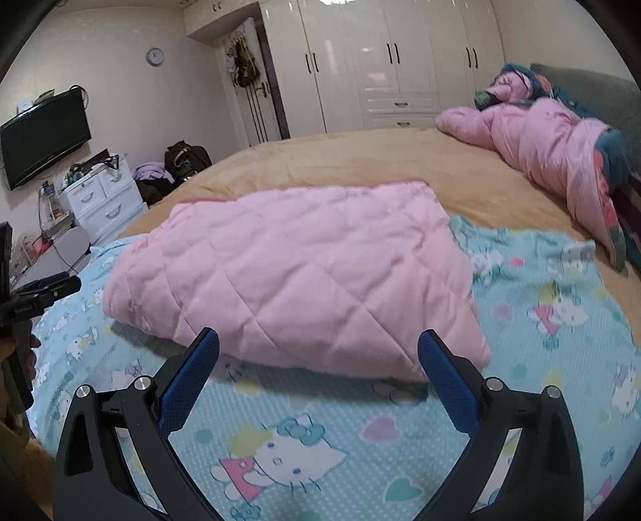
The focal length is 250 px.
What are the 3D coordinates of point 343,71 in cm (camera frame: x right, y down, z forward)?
(24.0, -184.4, 184.4)

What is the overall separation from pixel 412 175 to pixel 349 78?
1.968 meters

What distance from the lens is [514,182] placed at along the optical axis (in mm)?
536

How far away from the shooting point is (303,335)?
192 millimetres

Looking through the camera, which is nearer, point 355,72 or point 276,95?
point 355,72

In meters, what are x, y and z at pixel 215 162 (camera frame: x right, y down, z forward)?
(-1.291, -1.256, 2.692)

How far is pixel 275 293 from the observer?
21.5 cm

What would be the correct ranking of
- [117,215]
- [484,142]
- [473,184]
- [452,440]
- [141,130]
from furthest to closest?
[141,130] → [117,215] → [484,142] → [473,184] → [452,440]

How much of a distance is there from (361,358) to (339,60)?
8.435ft

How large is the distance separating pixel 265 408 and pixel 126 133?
2419mm

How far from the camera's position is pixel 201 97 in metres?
2.234

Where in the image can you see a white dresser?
[100, 200]

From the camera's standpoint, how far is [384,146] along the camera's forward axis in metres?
0.975

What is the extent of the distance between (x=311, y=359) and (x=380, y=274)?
0.092 m

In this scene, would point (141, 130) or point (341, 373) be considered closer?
point (341, 373)

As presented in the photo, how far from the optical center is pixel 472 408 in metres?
0.057

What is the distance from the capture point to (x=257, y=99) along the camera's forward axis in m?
2.456

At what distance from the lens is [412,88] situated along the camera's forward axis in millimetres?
1800
